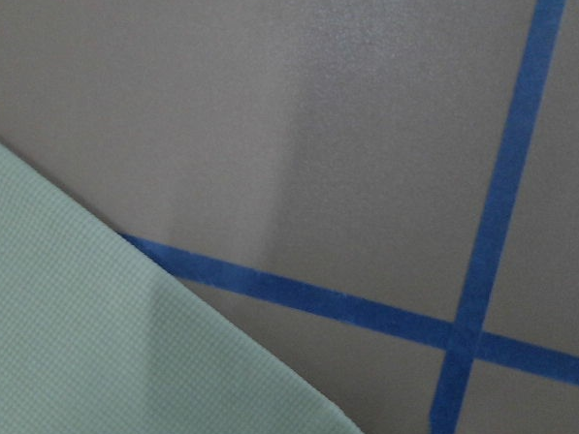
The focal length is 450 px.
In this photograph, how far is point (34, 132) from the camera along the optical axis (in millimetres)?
165

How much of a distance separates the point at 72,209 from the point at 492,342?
157 mm

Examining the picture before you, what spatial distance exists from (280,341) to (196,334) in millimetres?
30

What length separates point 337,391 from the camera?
0.16 m

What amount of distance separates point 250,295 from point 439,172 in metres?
0.08

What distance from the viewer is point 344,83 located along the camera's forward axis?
163mm

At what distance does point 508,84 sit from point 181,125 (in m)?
0.12

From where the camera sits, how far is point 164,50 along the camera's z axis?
165mm

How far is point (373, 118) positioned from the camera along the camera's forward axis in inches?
6.38

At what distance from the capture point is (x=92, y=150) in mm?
164

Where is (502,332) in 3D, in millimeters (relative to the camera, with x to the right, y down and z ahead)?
(75, 41, 158)

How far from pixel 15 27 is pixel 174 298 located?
4.64 inches

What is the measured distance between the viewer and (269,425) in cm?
15.7

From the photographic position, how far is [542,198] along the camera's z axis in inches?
6.29

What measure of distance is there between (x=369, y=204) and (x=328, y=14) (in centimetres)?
7.1

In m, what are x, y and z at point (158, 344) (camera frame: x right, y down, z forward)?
(-0.047, 0.045, 0.159)

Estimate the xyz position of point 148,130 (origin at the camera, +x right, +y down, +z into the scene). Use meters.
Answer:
(-0.051, -0.032, 0.164)

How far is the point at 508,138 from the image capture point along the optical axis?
0.16 meters
